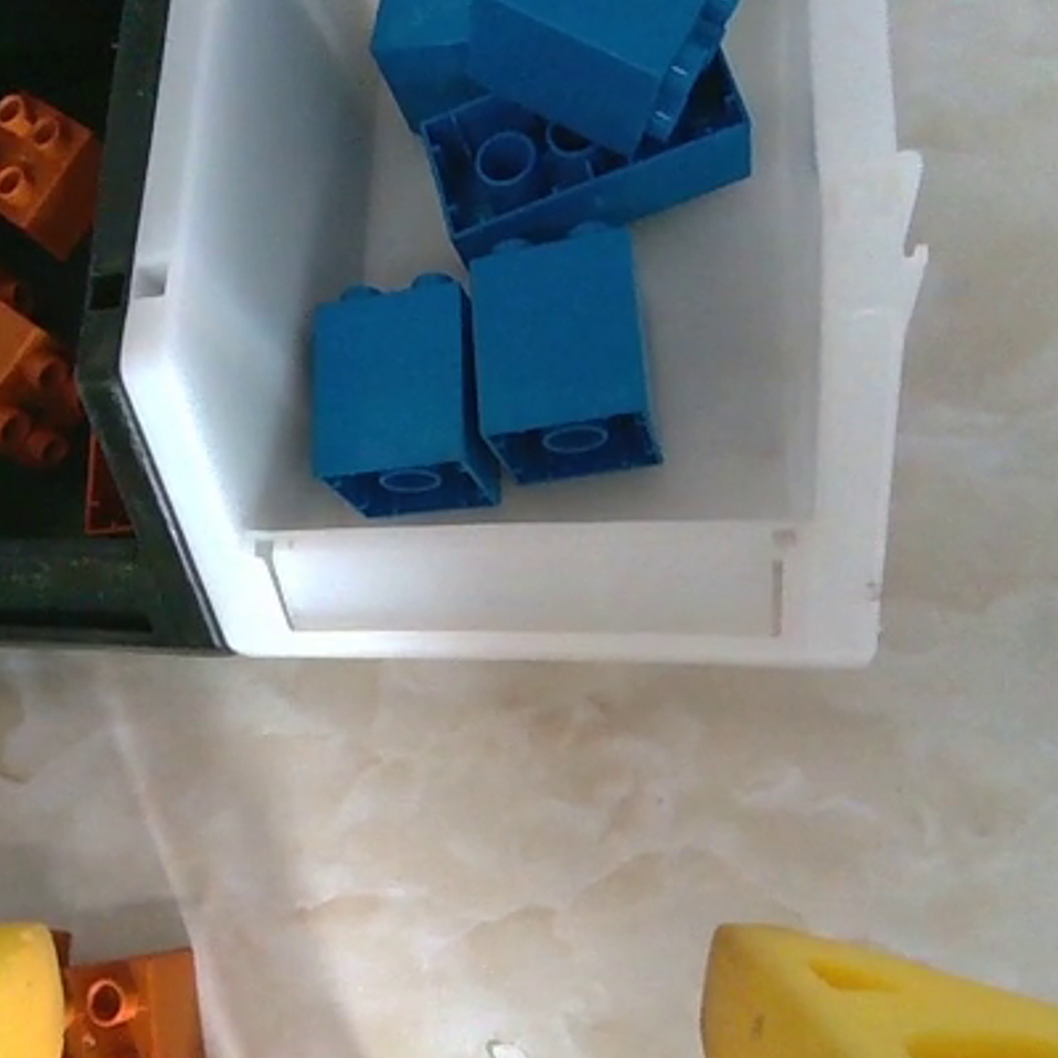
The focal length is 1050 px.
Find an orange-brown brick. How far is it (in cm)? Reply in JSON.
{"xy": [33, 173], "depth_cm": 27.6}
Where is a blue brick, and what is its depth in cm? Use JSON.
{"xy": [563, 348], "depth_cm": 19.8}
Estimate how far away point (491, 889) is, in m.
0.215
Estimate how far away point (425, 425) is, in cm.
20.5
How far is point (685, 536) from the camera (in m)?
0.172
